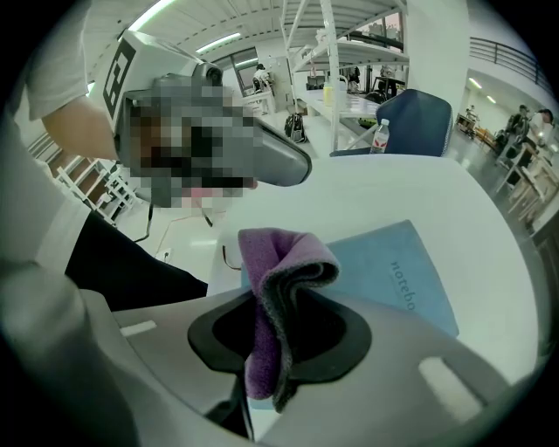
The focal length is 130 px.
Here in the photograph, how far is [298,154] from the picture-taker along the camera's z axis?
82mm

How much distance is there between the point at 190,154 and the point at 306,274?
0.111m

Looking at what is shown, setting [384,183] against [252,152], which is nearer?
[252,152]

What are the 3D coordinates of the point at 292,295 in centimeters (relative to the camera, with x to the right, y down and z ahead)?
(0.8, 5.6, 8.9)

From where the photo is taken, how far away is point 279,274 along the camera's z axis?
0.084 m

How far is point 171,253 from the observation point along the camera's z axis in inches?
41.29

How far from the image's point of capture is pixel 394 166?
20.4cm

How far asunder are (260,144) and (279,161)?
15 millimetres

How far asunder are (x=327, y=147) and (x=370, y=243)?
1.442 m

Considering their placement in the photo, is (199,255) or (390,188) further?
(199,255)

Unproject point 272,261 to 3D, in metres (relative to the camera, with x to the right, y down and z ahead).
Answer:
(-0.006, 0.033, 0.103)

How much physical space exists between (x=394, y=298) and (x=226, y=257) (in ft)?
0.626

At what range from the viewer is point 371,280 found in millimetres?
108

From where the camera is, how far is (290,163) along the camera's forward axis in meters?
0.080

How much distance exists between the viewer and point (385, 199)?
16.5cm

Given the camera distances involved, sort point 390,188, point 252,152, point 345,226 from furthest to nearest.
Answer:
point 390,188 → point 345,226 → point 252,152

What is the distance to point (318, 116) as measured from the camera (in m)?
2.016

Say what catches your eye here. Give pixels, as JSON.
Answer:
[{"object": "folded purple cloth", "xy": [280, 257]}]
